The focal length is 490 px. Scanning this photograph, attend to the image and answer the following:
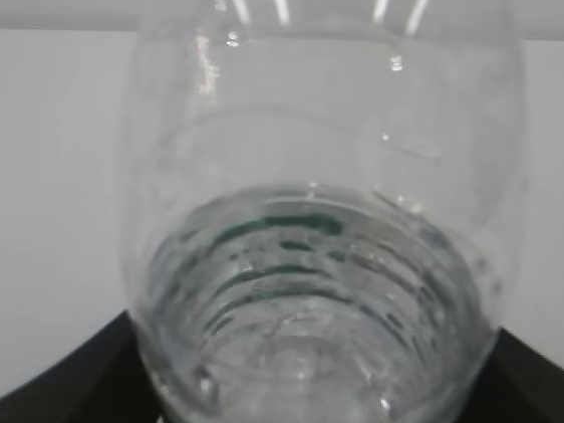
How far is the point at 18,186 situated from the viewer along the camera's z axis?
243mm

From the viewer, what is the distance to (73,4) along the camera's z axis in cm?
39.1

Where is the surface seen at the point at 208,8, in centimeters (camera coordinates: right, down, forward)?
(-5.8, -15.9, 38.8)

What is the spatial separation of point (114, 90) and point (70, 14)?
0.435ft

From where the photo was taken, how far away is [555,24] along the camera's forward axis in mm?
407

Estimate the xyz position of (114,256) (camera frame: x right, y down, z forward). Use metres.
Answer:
(-0.070, 0.019, 0.209)

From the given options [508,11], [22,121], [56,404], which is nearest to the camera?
[56,404]

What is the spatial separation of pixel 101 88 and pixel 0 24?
0.159 m

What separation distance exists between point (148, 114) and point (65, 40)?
10.9 centimetres

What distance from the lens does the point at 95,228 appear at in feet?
0.727

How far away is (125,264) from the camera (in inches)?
8.58

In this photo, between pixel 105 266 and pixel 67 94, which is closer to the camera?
pixel 105 266

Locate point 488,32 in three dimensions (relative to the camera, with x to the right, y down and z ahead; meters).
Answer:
(0.162, -0.140, 0.383)

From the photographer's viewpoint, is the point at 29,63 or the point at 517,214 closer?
the point at 517,214

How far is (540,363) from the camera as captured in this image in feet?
0.276

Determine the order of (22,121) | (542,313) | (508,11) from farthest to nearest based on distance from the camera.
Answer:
(508,11) > (22,121) > (542,313)

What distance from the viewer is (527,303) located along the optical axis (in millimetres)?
192

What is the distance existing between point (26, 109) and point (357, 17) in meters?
0.254

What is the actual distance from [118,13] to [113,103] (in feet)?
0.444

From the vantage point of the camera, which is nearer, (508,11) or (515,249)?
(515,249)

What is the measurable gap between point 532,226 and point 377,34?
0.230 meters

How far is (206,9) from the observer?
38.8cm

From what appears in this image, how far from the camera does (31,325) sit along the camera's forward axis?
185 millimetres
